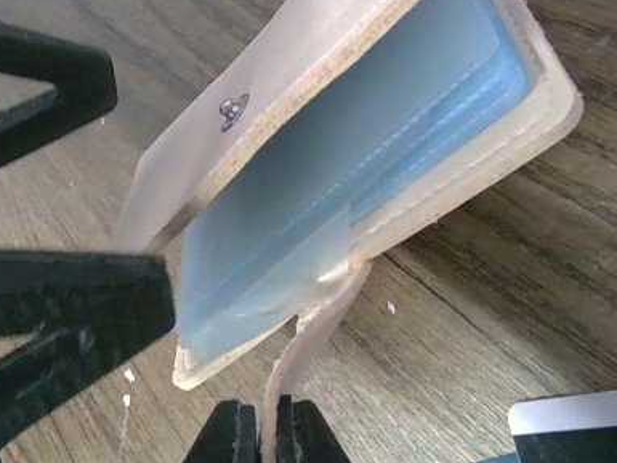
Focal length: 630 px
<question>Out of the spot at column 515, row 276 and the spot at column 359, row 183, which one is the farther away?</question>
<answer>spot at column 515, row 276</answer>
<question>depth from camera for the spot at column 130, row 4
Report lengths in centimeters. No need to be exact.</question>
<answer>22</answer>
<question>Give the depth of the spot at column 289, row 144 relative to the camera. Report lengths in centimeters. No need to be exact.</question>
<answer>13</answer>
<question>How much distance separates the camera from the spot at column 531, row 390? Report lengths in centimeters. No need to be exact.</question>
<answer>12</answer>
